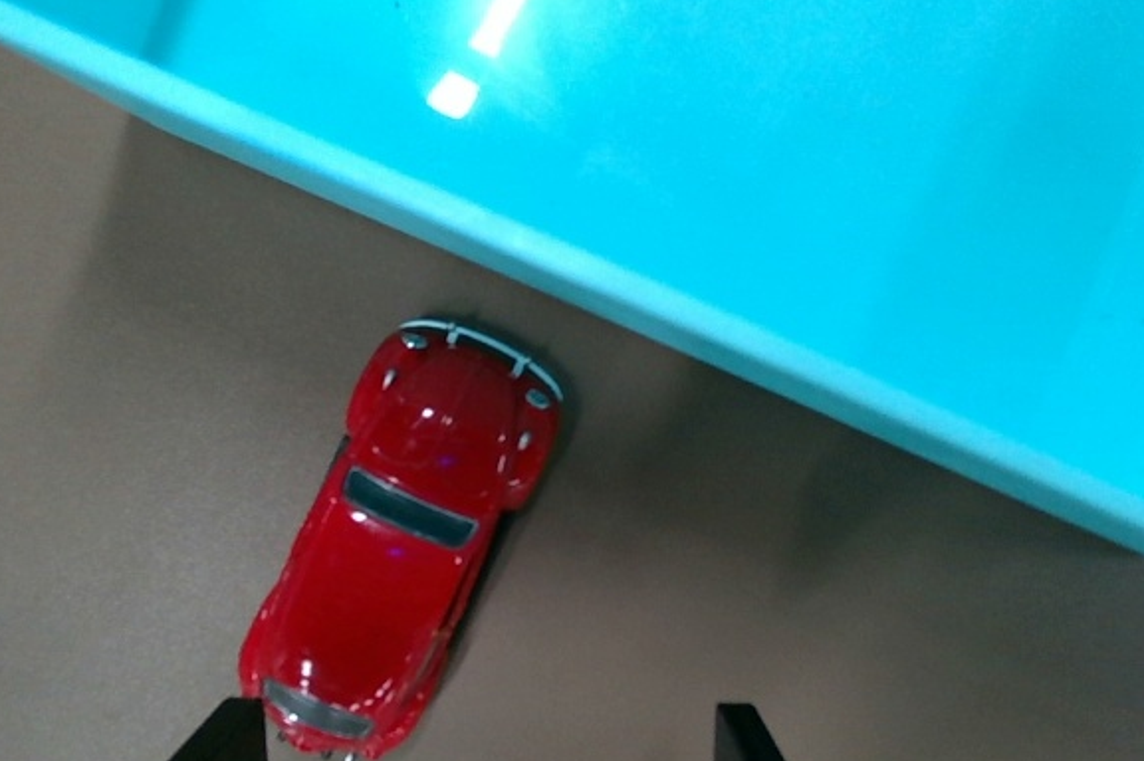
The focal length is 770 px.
is the toy located at 453,417 over 2.3 centimetres wide
True or false? -> True
Let me know the length of the toy located at 453,417. (Unit: cm) Tell me briefly. -> 10.7 centimetres, roughly.
